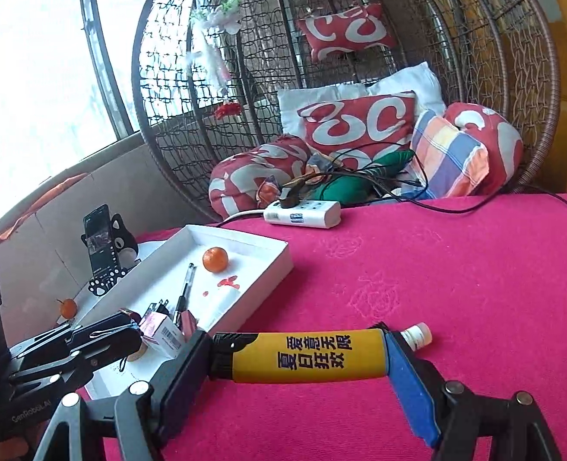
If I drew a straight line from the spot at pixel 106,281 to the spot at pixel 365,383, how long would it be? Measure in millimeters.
493 mm
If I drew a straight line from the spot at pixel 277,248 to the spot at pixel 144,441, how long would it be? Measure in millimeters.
312 mm
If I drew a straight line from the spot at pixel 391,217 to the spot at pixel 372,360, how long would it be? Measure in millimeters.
326 mm
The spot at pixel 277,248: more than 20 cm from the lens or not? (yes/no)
Yes
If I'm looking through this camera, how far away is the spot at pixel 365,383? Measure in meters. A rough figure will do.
0.19 m
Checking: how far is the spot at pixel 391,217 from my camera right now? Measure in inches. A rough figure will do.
15 in
